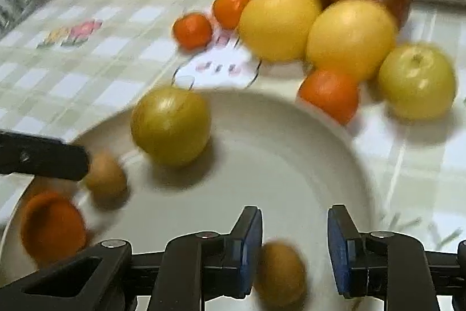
Q: For a 3.5 cm opening, is the yellow-green fruit at <172, 122> narrow enough? True or false?
A: False
Q: Tell me how far into the scene the yellow-green fruit at <172, 122> sits, measured from the camera.
A: 22.2 cm or so.
Q: Roughly how far is the yellow-green fruit at <172, 122> from the orange at <330, 91> in the actual scene?
A: About 9.2 cm.
Q: Identify whichever of the cream plate and the green-yellow round fruit at <277, 21> lies farther from the camera.
A: The green-yellow round fruit lies farther out.
